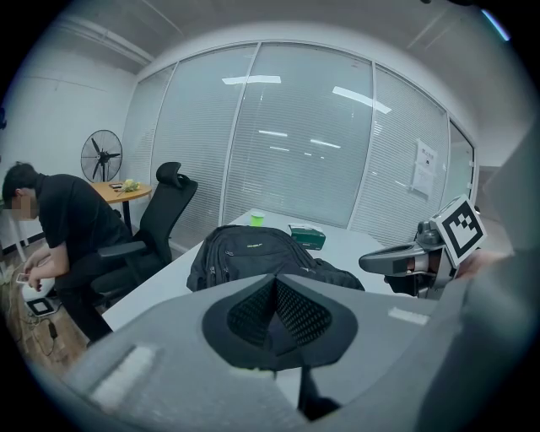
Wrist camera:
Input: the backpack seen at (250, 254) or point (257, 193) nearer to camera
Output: The backpack seen at (250, 254).
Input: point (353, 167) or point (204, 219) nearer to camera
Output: Point (353, 167).
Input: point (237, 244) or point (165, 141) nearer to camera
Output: Point (237, 244).
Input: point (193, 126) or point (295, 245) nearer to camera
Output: Point (295, 245).
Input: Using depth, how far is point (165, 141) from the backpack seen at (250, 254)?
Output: 151.5 cm.
